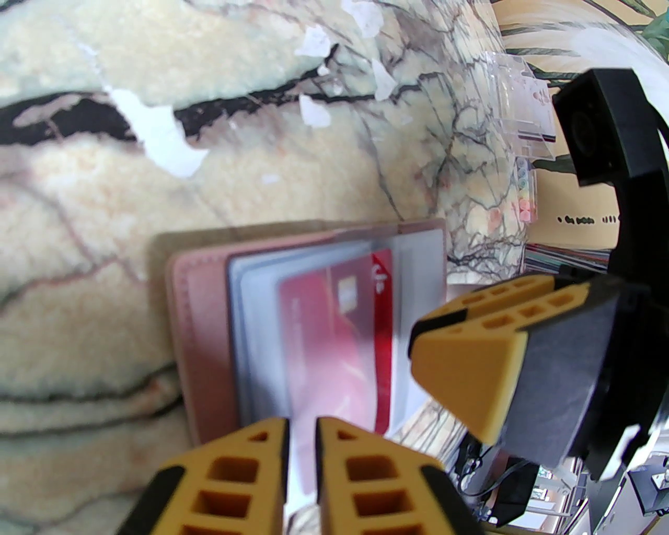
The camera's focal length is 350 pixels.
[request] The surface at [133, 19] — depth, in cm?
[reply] Roughly 6.4 centimeters.
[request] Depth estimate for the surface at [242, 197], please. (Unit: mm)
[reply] Roughly 95 millimeters.
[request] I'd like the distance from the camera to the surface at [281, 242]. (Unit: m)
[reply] Roughly 0.097 meters.
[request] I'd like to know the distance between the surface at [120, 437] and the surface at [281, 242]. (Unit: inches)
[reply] Roughly 2.7 inches.
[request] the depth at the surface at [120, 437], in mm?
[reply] Roughly 69 millimeters.
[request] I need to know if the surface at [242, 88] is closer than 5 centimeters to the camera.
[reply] No.
